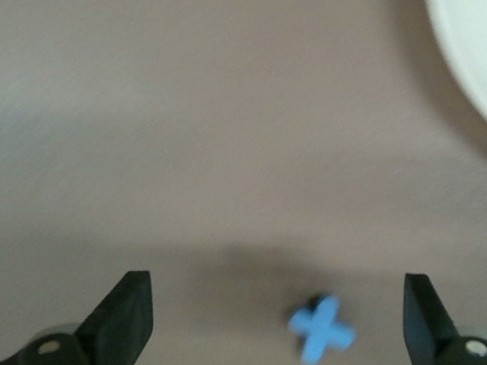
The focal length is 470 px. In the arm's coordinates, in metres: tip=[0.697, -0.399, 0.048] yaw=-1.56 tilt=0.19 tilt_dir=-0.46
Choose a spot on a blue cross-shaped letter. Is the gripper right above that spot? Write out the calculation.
Blue cross-shaped letter: pixel (317, 325)
Where the gripper would land: (275, 269)
Offset right in the image ≈ 0.019 m
Offset up in the image ≈ -0.024 m
Image right, in the arm's axes = (cos(yaw), sin(yaw)) = (cos(-1.56), sin(-1.56)) = (0.011, -1.000)
Image up, in the arm's axes = (-sin(yaw), cos(yaw)) = (1.000, 0.011)
Move = offset right × image right + offset up × image up = 0.019 × (0.011, -1.000) + (-0.024) × (1.000, 0.011) = (-0.024, -0.019) m
Target = tip + move = (0.697, -0.399) + (-0.024, -0.019) = (0.673, -0.418) m
Distance to move = √((-0.024)² + (-0.019)²) = 0.031 m
Lined up (within 0.02 m)? 0.031 ≥ 0.02, so no
